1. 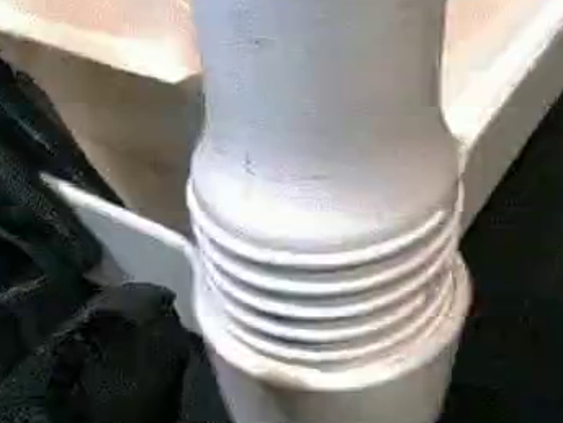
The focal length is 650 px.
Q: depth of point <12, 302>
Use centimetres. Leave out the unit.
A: 22.5
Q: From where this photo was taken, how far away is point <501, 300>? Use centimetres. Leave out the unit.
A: 20.6
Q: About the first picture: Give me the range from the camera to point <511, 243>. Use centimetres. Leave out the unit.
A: 22.6
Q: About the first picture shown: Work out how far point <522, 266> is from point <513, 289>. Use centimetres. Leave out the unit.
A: 1.2
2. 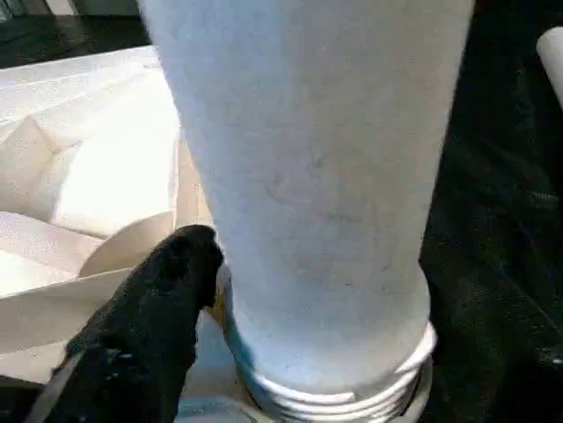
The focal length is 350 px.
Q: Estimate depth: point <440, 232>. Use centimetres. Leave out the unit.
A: 21.2
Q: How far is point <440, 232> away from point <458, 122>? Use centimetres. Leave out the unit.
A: 13.2
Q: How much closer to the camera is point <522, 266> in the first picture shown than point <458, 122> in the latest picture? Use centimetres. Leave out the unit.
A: 7.7
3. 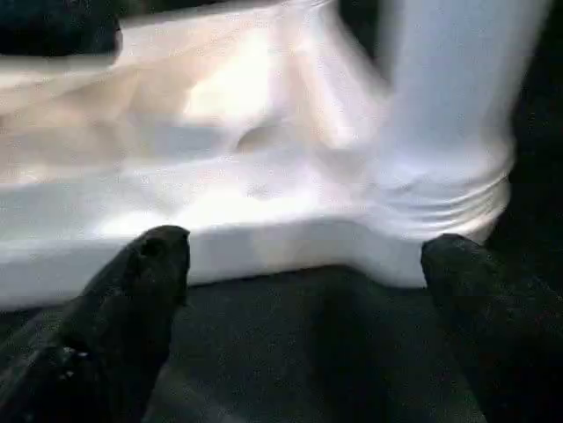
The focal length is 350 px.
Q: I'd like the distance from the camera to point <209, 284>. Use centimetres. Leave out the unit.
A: 20.5
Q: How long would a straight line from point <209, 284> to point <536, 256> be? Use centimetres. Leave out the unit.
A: 18.4
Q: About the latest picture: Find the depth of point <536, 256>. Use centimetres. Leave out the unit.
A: 18.8
